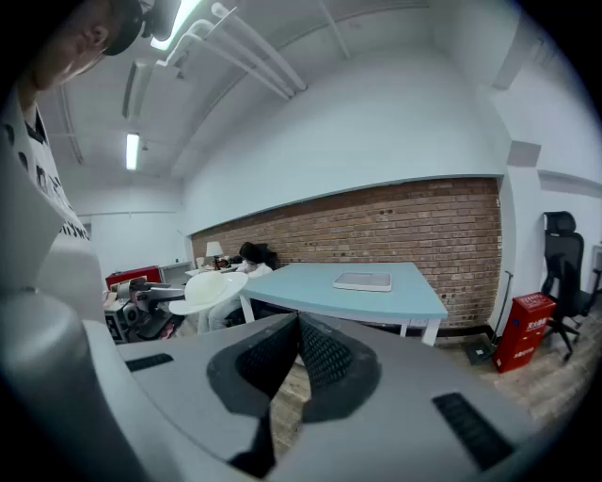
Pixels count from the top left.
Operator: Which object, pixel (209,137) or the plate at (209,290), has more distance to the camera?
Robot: My answer is pixel (209,137).
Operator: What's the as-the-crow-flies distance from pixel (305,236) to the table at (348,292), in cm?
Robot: They're about 92.9 cm apart.
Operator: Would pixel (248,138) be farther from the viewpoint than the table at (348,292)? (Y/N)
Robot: Y.
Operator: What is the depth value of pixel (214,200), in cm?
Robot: Estimated at 223.9 cm.
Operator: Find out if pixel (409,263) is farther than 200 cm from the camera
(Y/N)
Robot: N.
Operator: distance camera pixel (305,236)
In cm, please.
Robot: It's about 155.0 cm away.
